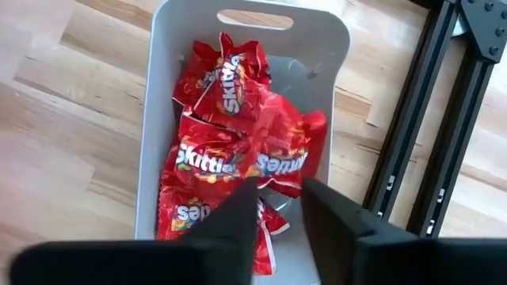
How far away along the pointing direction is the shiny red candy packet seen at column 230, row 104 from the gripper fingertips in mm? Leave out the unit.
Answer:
95
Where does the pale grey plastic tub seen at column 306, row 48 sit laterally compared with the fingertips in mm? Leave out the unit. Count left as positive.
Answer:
-30
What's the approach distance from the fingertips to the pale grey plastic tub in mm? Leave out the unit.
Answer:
137
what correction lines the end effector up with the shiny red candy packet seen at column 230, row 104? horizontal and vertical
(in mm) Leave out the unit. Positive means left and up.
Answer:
[32, 15]
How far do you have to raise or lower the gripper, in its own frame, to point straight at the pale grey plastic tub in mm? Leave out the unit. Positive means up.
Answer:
54
